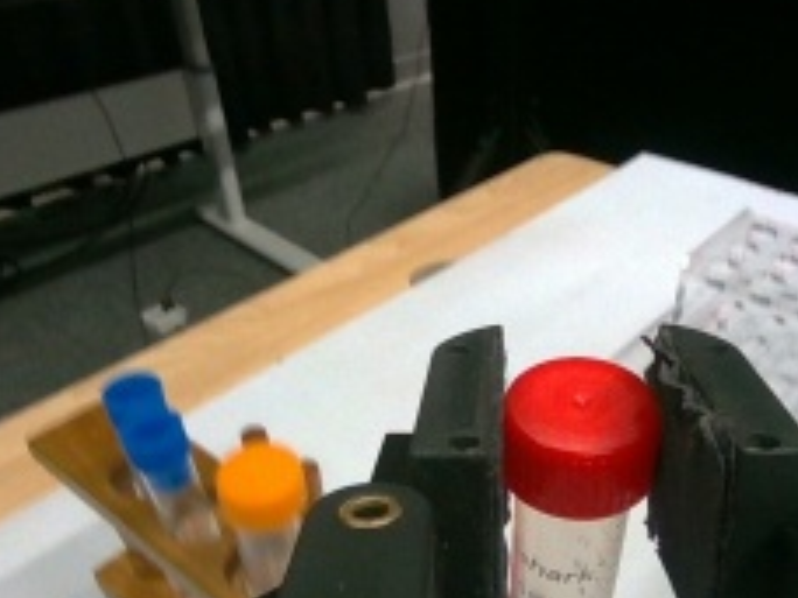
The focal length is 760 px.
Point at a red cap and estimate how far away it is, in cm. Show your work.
Pixel: (582, 421)
Opposite edges: (582, 358), (582, 519)
Apparent span = 519 - 358 = 161 px
True span ≈ 2.0 cm
Depth = focal length * true span / apparent span = 760 * 2.0 / 161 = 9.4 cm
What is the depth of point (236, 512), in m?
0.183
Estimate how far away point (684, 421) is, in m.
0.082
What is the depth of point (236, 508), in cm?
18.2
